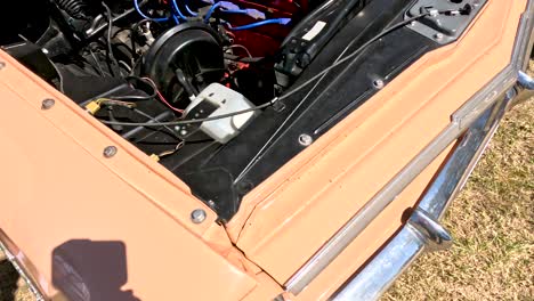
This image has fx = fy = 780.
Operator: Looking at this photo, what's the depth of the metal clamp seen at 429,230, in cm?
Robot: 150.5 centimeters.
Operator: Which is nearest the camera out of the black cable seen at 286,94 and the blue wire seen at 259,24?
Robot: The black cable.
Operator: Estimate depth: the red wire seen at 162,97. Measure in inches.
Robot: 67.4 inches.
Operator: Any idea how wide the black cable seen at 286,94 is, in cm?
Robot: 0.6 centimeters.
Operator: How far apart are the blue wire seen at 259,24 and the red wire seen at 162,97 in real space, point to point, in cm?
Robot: 33.3 centimeters.
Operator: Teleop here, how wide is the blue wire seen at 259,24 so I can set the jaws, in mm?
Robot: 8 millimeters.
